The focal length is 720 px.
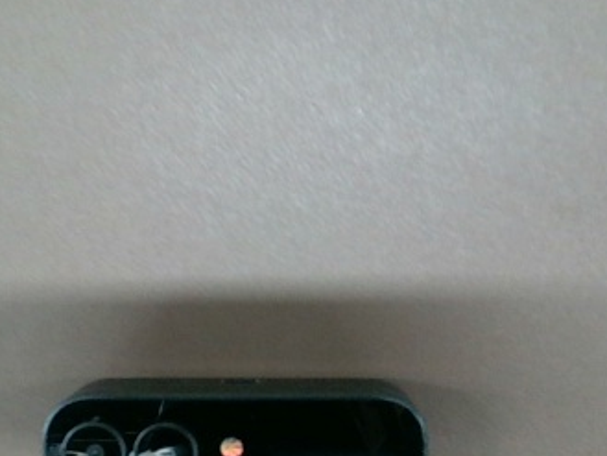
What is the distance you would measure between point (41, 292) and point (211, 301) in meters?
0.035

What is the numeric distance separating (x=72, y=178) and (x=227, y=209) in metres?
0.032

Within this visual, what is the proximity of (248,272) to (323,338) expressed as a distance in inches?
0.81

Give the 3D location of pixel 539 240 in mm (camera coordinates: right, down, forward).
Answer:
(47, 3, 144)

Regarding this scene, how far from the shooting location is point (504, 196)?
0.144 m

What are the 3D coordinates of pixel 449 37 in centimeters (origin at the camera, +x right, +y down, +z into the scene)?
(2.8, -3.7, 14.4)

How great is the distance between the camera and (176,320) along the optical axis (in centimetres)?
14.5

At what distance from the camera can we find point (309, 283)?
0.145m

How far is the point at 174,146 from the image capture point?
0.145 m

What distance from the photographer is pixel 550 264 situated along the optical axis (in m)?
0.144

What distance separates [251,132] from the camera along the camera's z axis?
14.5 cm

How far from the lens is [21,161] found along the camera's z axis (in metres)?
0.145

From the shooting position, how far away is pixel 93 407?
0.126 m

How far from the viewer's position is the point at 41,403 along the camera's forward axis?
145 mm

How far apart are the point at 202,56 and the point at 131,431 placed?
0.242 feet

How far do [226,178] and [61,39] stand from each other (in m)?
0.043

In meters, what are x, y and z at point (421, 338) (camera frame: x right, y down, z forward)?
(0.024, 0.023, 0.145)

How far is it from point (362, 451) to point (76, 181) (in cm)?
7.8
